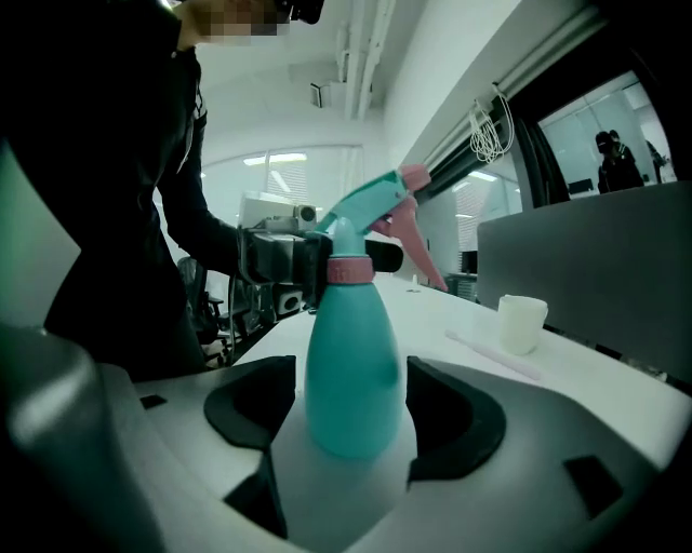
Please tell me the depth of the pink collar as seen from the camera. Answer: 3.4 in.
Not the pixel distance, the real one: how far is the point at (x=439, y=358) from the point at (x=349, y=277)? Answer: 8.7 in.
